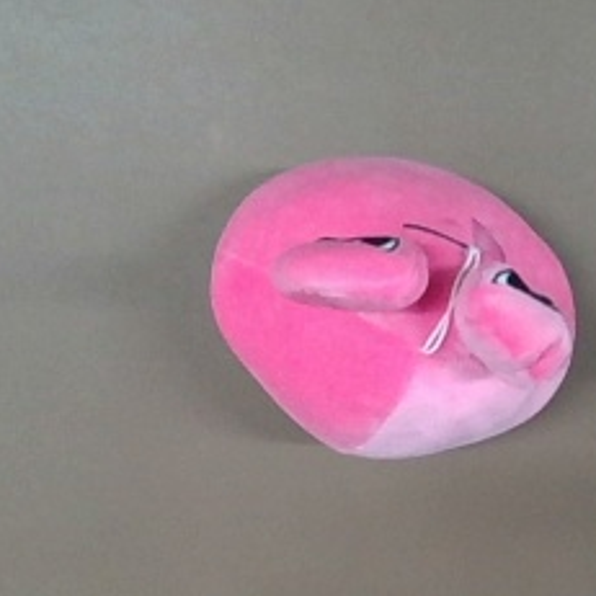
What is the depth value of the ear at pixel <349, 274> (cm)? A rough figure will do.
39
length the ear at pixel <349, 274> please
Report lengths in cm. A rough figure will do.
6
what is distance of the pink toy to the camera
Report lengths in cm. A rough figure will do.
40
How wide is the ear at pixel <349, 274>, for grasping purposes (cm)? A rough figure will do.
3
